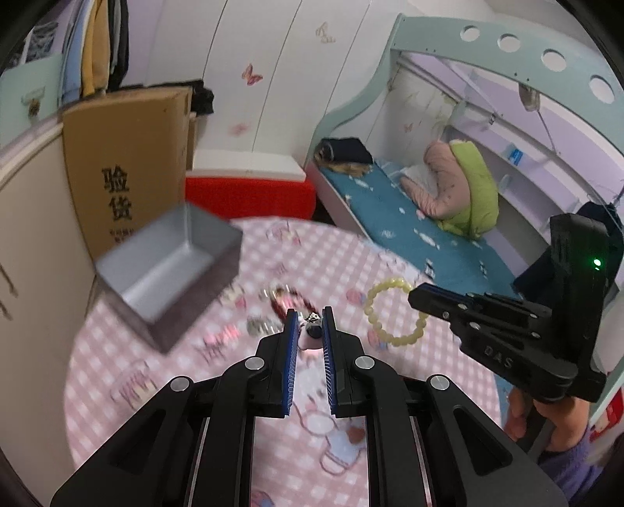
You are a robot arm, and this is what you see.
Input: What's the straight distance from the pink checked table at (170, 365) over to the cardboard box at (125, 168)? (in centimetres)
Output: I'd say 72.8 cm.
Input: i need the depth for the blue sheet at (410, 234)
(in centimetres)
Output: Maybe 112.8 cm.
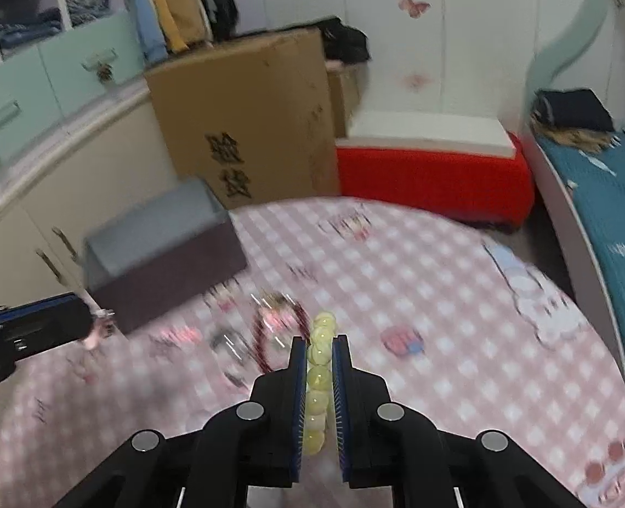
Input: What's the straight distance from the spot at (448, 381) over to the spot at (365, 313)? (in centimetres)
Output: I'd say 8.6 cm.
Input: i need the depth for the spot at (227, 86)
(in centimetres)
Output: Maybe 76.5 cm.
